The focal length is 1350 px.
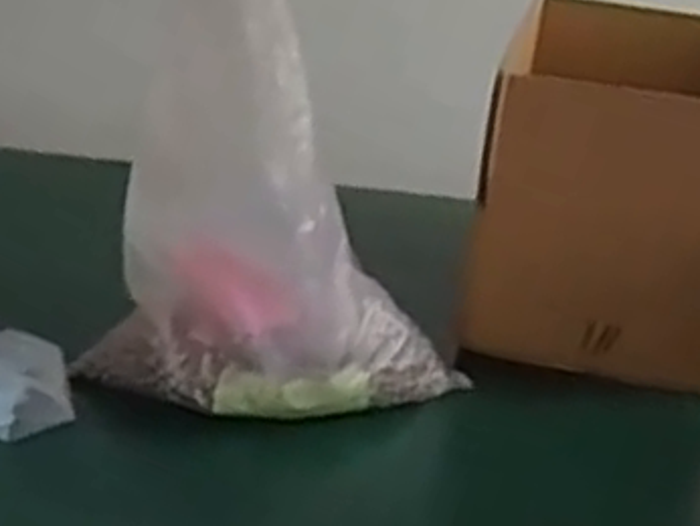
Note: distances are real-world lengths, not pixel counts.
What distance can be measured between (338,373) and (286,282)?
0.068 metres

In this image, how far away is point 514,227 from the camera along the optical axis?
0.836 meters

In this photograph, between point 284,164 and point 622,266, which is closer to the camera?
point 284,164

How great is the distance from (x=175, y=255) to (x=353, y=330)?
11.3 centimetres

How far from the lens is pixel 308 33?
1.995 m

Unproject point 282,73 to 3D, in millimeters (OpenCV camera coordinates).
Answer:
(-36, -101, 729)

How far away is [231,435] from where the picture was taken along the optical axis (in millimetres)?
792

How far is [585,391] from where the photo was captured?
85.0cm

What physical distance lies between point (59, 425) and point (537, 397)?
0.294 metres

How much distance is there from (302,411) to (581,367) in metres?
0.190

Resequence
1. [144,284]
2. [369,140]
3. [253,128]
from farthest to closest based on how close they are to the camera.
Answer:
1. [369,140]
2. [144,284]
3. [253,128]

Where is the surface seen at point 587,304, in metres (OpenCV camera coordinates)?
(0.147, 0.026, 0.839)

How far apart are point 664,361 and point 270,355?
25.2cm

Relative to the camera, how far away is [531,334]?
853 millimetres

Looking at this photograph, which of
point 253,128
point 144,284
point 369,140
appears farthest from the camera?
point 369,140

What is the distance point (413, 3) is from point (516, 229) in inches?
46.37

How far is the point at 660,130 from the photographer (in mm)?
798

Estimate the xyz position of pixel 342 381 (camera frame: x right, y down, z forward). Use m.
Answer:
(-0.004, 0.068, 0.780)

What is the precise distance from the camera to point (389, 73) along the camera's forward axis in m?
2.002

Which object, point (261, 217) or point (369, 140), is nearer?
point (261, 217)

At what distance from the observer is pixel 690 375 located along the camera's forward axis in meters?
0.841

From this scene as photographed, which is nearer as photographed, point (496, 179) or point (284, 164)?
point (284, 164)

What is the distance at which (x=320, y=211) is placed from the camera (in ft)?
2.471
